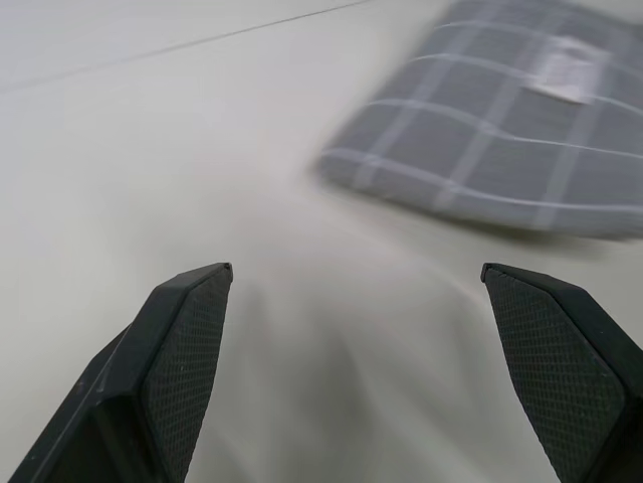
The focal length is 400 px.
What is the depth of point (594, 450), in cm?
6.1
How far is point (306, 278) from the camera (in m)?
0.141
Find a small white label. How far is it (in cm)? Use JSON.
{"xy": [566, 72], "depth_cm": 23.3}
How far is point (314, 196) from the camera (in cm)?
17.1
